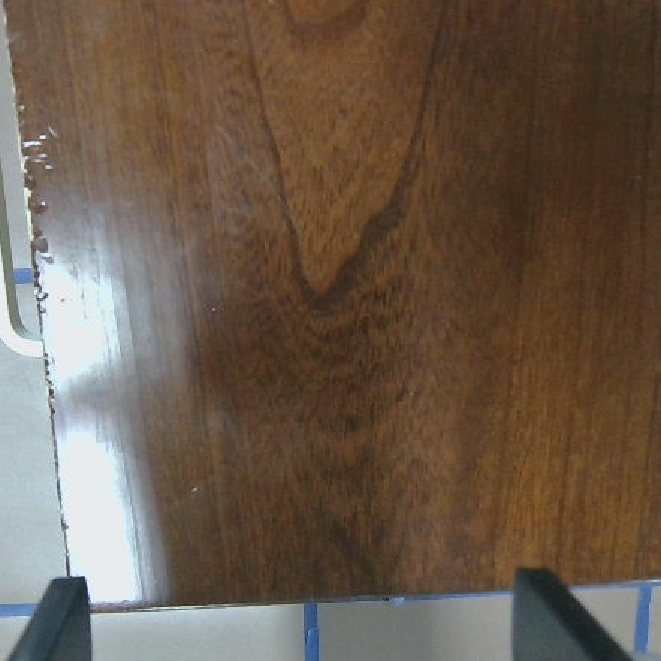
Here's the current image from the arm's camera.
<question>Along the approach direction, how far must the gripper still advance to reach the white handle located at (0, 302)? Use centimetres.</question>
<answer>15 centimetres.</answer>
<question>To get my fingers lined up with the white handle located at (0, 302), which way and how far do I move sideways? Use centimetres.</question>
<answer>Left by 12 centimetres.</answer>
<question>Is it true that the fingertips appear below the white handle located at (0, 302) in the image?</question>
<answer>Yes.</answer>
